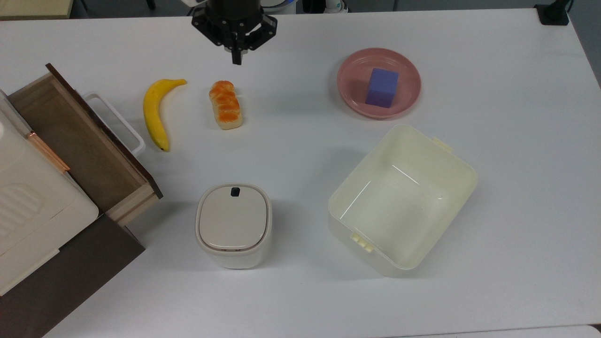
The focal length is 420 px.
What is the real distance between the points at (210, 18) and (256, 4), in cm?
7.7
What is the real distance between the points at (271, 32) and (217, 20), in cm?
8.0
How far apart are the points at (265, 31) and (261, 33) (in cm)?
0.8
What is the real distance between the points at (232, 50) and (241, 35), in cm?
4.7
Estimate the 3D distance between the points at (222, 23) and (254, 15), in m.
0.049
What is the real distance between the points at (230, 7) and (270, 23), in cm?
8.7
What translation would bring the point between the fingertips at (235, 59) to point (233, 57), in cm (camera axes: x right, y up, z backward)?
-0.1, -0.1, 1.7
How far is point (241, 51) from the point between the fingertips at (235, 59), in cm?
3.3
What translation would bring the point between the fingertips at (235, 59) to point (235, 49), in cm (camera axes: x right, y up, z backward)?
0.4, 0.6, 3.6
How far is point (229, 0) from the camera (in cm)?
53.7
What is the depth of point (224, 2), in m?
0.542
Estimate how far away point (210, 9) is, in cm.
56.9
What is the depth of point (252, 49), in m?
0.656
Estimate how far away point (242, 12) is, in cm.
56.0
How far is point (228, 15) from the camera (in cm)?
56.0
